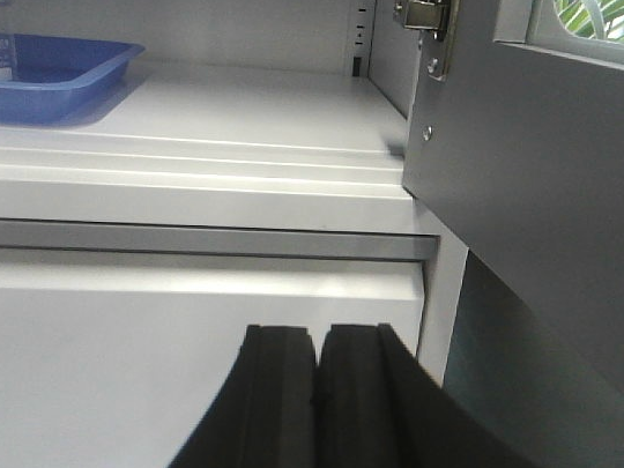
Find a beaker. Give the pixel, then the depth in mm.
not in this picture

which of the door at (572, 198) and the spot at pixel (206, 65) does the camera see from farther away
the spot at pixel (206, 65)

